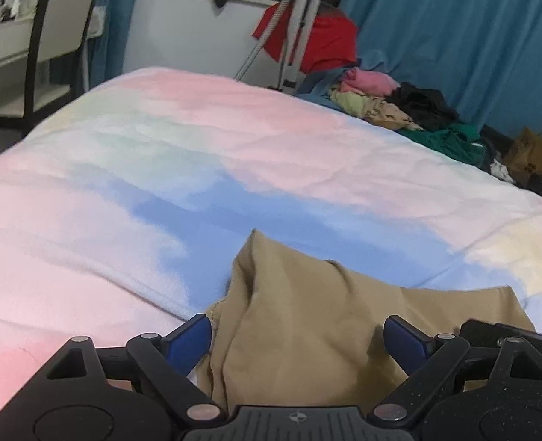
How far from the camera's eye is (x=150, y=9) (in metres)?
1.303

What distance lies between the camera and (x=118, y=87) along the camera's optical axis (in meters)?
0.417

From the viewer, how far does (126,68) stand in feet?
4.819

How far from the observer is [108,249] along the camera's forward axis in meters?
0.199

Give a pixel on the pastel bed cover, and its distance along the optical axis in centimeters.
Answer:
(210, 137), 35.3 centimeters

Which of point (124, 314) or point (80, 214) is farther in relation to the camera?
point (80, 214)

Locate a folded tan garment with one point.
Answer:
[296,287]

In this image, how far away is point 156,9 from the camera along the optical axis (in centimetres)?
130.7

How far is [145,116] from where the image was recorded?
359 millimetres

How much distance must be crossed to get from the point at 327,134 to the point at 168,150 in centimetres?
24.8

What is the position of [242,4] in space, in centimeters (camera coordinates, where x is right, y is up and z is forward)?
(-16.0, 104.4, 130.3)

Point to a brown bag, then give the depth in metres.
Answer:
[535, 154], 1.271 metres

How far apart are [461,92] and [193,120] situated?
1595mm

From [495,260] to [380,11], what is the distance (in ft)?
4.394

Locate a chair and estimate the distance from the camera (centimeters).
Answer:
(60, 42), 85.0 centimeters

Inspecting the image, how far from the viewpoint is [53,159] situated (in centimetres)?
25.9

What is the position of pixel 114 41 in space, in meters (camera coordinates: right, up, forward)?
(-0.824, 0.932, 1.338)

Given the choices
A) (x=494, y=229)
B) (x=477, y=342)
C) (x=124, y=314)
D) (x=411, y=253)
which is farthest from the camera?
(x=494, y=229)

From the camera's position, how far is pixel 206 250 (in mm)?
221

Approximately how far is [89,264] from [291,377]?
0.145 m

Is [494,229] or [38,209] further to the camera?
[494,229]

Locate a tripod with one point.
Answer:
[299, 29]
